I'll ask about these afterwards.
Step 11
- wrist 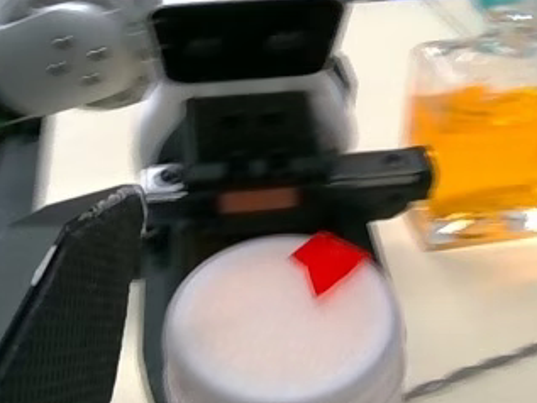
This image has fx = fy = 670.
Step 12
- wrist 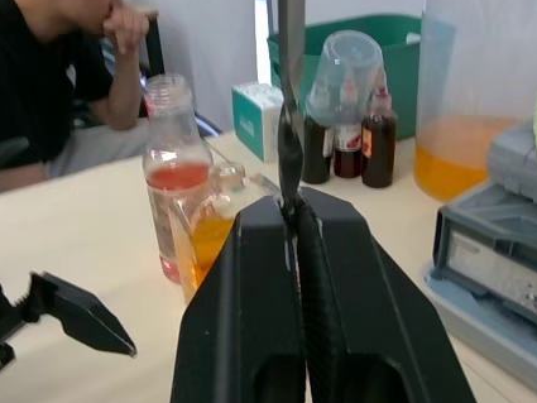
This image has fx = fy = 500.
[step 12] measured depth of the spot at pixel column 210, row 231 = 38.2 centimetres
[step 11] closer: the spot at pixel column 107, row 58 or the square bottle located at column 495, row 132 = the spot at pixel column 107, row 58
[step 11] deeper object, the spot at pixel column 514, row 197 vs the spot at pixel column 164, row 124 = the spot at pixel column 514, row 197
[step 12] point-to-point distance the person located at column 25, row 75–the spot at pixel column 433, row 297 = 91.5 centimetres
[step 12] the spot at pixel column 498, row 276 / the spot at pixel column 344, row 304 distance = 37.1 centimetres
